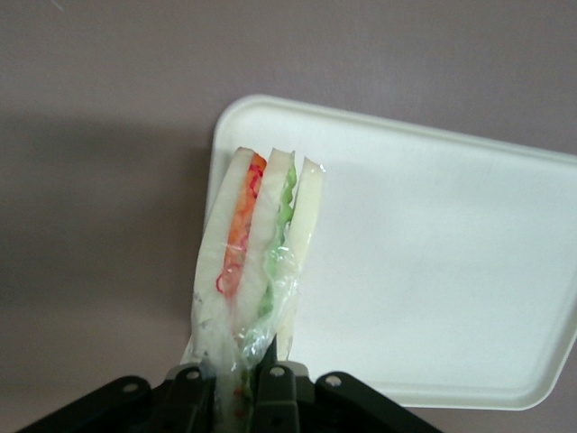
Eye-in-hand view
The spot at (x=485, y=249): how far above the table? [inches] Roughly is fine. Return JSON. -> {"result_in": 0}
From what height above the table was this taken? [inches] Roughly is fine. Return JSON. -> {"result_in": 11}
